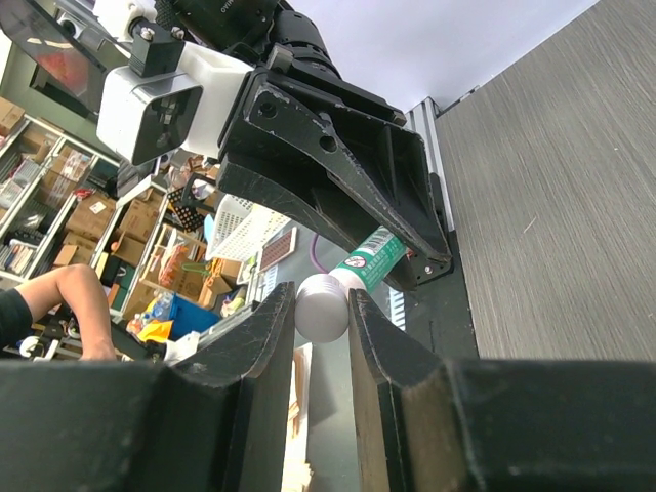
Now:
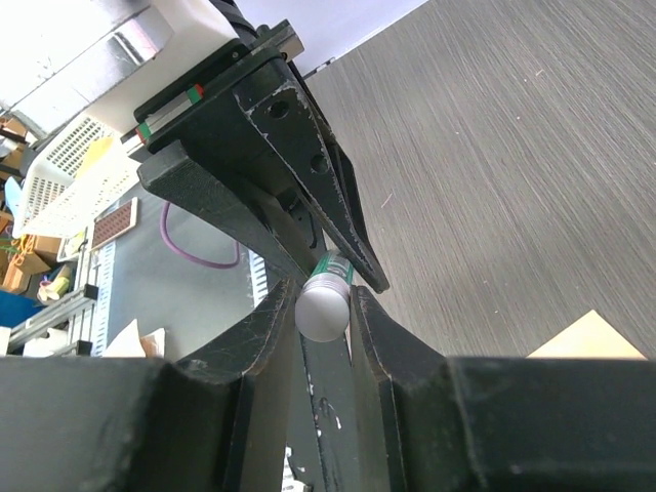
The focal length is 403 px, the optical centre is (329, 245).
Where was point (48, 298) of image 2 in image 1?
[228, 315]
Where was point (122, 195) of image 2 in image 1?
[285, 225]
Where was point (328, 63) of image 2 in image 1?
[472, 91]
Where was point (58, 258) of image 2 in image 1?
[237, 281]
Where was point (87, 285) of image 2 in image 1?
[254, 301]
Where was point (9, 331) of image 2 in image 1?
[198, 336]
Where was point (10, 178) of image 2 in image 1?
[208, 215]
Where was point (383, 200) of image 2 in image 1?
[526, 225]
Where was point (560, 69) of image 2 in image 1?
out of view
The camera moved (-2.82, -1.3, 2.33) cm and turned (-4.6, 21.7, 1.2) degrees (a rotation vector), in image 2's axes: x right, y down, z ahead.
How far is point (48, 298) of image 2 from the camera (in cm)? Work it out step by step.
Same point in image 1: (228, 315)
Lens distortion: small
With the camera's turn undone = (228, 315) rotated by (4.6, -21.7, -1.2) degrees = (43, 296)
Disparity in x = 43 - 48 = -5 px, too small to triangulate
Depth by eye: about 228.1 cm
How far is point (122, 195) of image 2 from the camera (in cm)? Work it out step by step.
Same point in image 1: (285, 225)
Lens distortion: small
With the camera's turn undone = (285, 225) rotated by (4.6, -21.7, -1.2) degrees = (113, 190)
Disparity in x = 113 - 122 = -9 px, too small to triangulate
Depth by eye: about 88.1 cm
